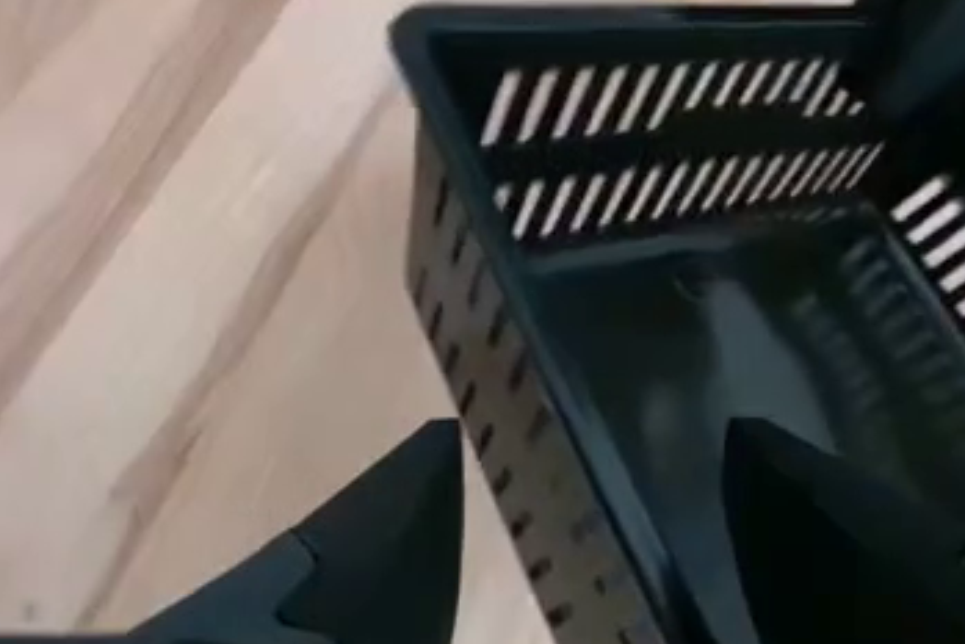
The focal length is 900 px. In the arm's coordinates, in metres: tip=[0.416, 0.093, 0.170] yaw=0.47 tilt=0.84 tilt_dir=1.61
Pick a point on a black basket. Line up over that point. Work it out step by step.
Black basket: at (709, 252)
Where the gripper would land: (592, 452)
Offset right in the picture ~ 0.058 m
Offset up in the picture ~ 0.058 m
Picture right, in the arm's axes = (cos(yaw), sin(yaw)) = (cos(0.47), sin(0.47)) = (0.892, 0.453)
Picture up, in the arm's axes = (-sin(yaw), cos(yaw)) = (-0.453, 0.892)
Move = offset right * picture right + offset up * picture up = 0.058 * (0.892, 0.453) + 0.058 * (-0.453, 0.892) = (0.025, 0.078) m
New position = tip + move = (0.416, 0.093) + (0.025, 0.078) = (0.441, 0.171) m
Distance to move = sqrt(0.025**2 + 0.078**2) = 0.082 m
Already lined up (within 0.02 m)? 0.082 >= 0.02, so no
